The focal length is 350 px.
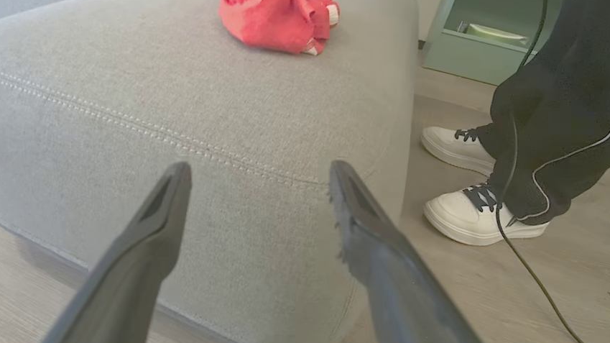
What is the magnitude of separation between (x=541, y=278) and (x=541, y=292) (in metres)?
0.03

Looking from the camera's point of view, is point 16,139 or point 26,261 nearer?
point 16,139

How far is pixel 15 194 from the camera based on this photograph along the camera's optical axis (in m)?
0.37

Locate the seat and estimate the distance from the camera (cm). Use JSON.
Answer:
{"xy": [157, 90], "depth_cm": 31.1}

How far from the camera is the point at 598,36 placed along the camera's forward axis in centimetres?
52.2

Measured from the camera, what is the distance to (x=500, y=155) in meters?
0.77

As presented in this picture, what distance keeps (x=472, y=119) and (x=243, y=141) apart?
3.731 ft

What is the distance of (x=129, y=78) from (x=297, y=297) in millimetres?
257

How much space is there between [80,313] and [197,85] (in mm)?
285

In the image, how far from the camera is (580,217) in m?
0.92

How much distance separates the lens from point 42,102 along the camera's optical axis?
30.7 centimetres

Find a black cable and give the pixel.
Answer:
(538, 282)

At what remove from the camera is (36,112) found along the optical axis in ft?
1.01

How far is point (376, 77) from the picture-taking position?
1.372 ft

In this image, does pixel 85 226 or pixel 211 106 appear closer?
pixel 211 106

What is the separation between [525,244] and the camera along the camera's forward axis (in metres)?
0.80

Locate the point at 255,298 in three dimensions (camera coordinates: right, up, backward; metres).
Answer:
(-0.047, -0.117, -0.340)

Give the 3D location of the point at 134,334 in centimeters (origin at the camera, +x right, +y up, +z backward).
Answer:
(-3.4, -3.2, -7.0)

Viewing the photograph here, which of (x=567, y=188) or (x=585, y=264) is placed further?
(x=585, y=264)
